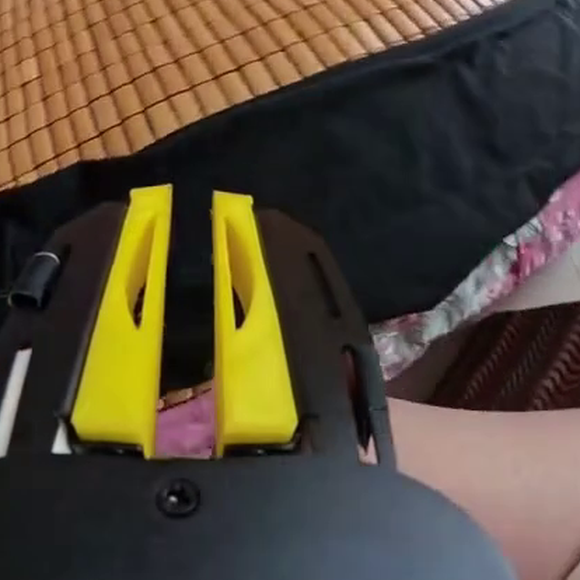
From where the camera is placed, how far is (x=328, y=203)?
35.8 centimetres

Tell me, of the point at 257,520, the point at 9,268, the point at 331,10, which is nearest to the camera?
the point at 257,520

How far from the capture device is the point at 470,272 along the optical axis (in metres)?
0.368

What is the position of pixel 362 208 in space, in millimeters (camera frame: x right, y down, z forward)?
(68, -72, 360)

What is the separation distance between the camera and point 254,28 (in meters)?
0.409

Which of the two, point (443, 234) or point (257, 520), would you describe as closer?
point (257, 520)

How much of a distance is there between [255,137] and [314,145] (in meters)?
0.058

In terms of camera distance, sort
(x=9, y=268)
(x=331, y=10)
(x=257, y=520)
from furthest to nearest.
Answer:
(x=331, y=10), (x=9, y=268), (x=257, y=520)

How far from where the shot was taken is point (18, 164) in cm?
36.8

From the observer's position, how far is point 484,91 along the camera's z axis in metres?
0.390

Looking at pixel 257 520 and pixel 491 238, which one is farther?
pixel 491 238

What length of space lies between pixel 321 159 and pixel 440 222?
0.421 feet

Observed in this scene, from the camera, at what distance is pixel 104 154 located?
0.370 m

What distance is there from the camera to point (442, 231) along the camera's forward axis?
14.39 inches

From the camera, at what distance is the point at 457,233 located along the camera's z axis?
0.366m

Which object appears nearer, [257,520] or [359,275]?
[257,520]

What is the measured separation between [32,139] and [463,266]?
49.1cm

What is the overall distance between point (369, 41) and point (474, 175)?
20.2 centimetres

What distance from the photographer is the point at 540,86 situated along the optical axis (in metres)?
0.394

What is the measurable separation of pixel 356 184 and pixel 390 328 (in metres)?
0.135

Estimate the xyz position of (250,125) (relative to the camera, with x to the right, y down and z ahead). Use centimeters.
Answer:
(-3.6, -16.0, 36.4)

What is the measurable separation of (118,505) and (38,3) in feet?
2.279

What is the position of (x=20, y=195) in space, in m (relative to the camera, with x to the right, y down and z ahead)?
(-0.288, -0.091, 0.350)
